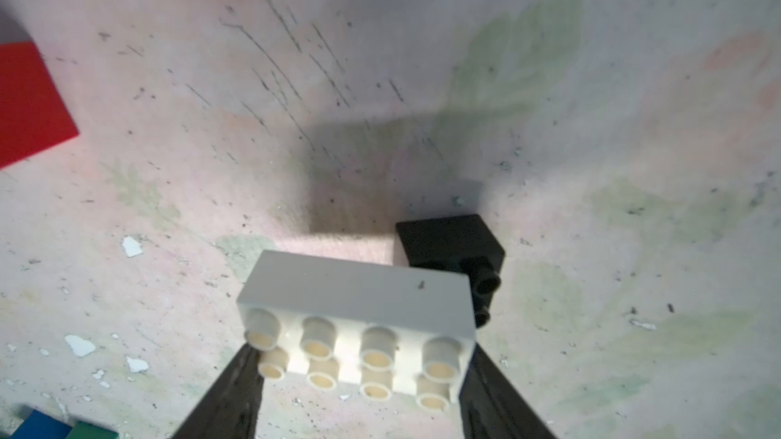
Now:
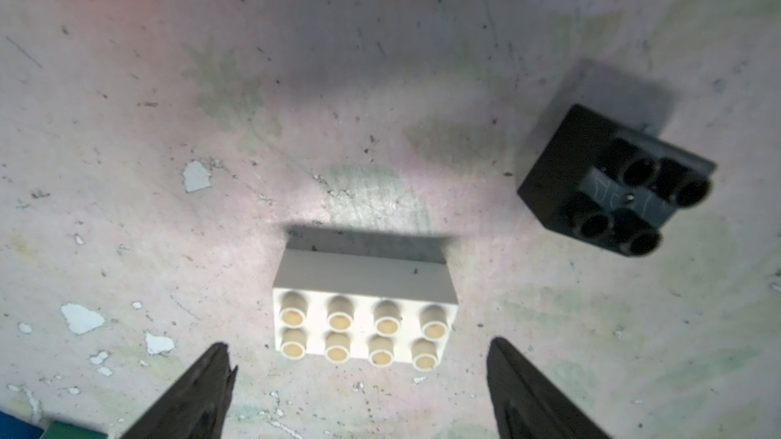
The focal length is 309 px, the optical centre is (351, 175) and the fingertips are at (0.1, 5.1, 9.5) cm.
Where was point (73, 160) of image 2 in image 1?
[50, 238]
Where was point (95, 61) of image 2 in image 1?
[49, 176]
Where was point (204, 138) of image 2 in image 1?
[130, 221]
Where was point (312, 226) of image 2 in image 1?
[222, 279]
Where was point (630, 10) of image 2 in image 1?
[407, 118]
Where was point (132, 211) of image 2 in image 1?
[95, 271]
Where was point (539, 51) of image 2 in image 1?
[348, 151]
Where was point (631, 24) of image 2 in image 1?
[412, 128]
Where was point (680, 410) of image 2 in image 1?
[594, 431]
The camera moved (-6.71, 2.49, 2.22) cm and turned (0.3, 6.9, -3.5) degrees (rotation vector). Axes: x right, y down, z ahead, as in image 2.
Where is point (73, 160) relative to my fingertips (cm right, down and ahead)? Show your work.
Match in image 1: (50, 238)
Lens distortion: small
With the camera's turn undone = (50, 238) rotated by (-0.3, -6.9, 3.5) degrees = (-37, 226)
Parallax in x = -37 - 73 = -110 px
Pixels from centre = -37 - 351 = -388 px
Depth = (focal length * move right - pixels from centre * move ahead) / parallax = (309 * (-6.71) - (-388) * 2.22) / (-110) = (-2073.39 - (-861.36)) / (-110) = -1212.03 / (-110) = 11.0 cm
Right of the camera = (x - centre x) * depth / focal length = (73 - 351) * 11.0 / 309 = -9.9 cm
Down from the camera = (y - centre y) * depth / focal length = (160 - 175) * 11.0 / 309 = -0.5 cm
Offset = (right, down, depth) - fingertips = (-9.9, -0.5, 11.0) - (0.1, 5.1, 9.5) = (-10.0, -5.6, 1.5) cm
Is that point where the fingertips would close? no
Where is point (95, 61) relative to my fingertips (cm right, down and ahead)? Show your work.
Match in image 1: (49, 176)
Lens distortion: small
With the camera's turn undone = (49, 176) rotated by (-0.3, -6.9, 3.5) degrees = (-33, 156)
Parallax in x = -33 - 95 = -128 px
Pixels from centre = -33 - 351 = -384 px
Depth = (focal length * move right - pixels from centre * move ahead) / parallax = (309 * (-6.71) - (-384) * 2.22) / (-128) = (-2073.39 - (-852.48)) / (-128) = -1220.91 / (-128) = 9.5 cm
Right of the camera: about -7.9 cm
Down from the camera: about -3.3 cm
Offset = (right, down, depth) - fingertips = (-7.9, -3.3, 9.5) - (0.1, 5.1, 9.5) = (-8.0, -8.4, 0.0) cm
Is that point where the fingertips would close? no
